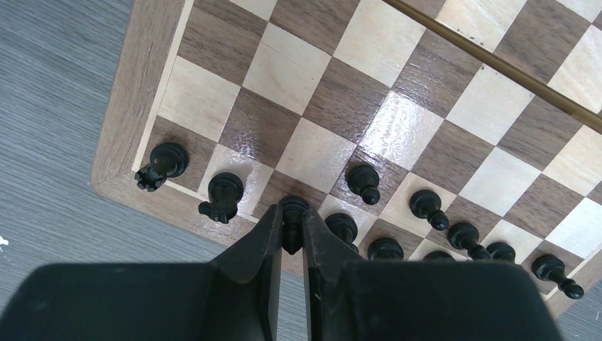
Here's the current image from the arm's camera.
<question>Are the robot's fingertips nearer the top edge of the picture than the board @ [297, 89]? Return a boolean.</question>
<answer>False</answer>
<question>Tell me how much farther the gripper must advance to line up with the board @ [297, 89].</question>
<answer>37 millimeters</answer>
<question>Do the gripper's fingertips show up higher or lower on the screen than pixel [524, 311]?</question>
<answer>Higher</answer>
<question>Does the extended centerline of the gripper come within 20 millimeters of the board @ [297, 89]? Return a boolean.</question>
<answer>False</answer>
